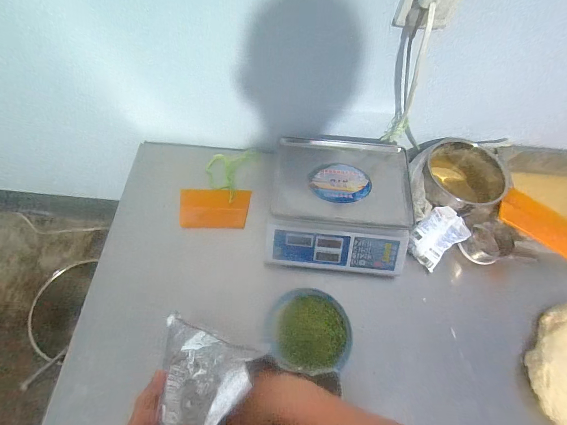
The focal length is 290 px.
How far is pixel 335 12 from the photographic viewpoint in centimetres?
55.3

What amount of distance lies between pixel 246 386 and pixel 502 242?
29.54 inches

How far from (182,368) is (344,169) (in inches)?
21.63

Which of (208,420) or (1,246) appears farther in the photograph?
(1,246)

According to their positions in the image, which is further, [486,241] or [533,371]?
[486,241]

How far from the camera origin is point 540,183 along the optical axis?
0.918 m

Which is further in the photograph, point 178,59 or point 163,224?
point 163,224

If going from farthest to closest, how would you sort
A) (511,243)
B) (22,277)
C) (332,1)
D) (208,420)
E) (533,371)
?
(22,277)
(511,243)
(533,371)
(332,1)
(208,420)

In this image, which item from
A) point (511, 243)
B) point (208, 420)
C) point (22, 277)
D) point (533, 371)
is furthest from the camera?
point (22, 277)

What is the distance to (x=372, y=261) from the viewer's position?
2.264 ft

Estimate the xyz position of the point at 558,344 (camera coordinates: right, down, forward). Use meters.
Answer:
(0.611, 0.293, 0.644)

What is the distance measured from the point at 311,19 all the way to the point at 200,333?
0.628 meters

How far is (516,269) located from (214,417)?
79.5cm

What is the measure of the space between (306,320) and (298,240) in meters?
0.184

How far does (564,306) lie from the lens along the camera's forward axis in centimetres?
70.2

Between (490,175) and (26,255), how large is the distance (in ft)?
6.972

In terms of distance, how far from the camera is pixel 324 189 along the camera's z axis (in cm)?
70.4

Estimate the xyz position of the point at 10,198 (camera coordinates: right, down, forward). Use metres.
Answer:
(-1.495, -0.074, 1.583)

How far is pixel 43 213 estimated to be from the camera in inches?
64.99

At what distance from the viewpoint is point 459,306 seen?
70.2 centimetres

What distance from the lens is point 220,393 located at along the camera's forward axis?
11.93 inches

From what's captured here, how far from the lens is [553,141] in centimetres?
99.4

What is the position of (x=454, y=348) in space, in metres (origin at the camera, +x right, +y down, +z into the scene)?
(0.398, 0.317, 0.673)
